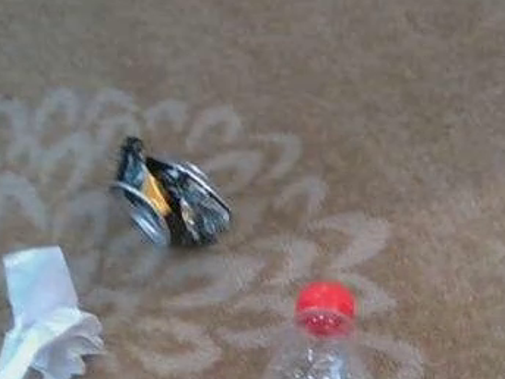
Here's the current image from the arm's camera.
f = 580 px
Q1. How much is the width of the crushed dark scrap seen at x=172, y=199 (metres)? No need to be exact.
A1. 0.07

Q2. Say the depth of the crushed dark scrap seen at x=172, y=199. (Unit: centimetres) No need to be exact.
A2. 34

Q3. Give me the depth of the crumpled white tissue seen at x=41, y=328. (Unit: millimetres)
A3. 298

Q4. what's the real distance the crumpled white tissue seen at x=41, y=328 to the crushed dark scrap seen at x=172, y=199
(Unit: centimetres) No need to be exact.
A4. 10

